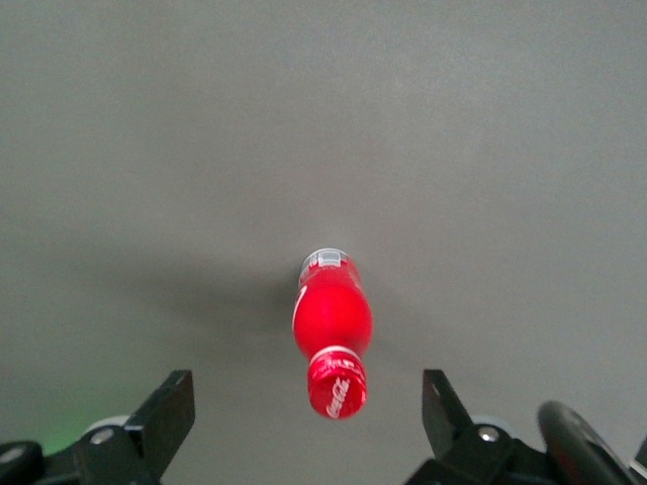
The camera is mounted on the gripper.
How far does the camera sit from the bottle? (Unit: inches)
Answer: 7.5 in.
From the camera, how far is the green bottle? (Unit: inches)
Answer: I don't see the green bottle anywhere in the frame.
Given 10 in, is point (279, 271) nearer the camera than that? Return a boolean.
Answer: False
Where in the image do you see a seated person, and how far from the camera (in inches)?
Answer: This image doesn't seem to have a seated person in it.
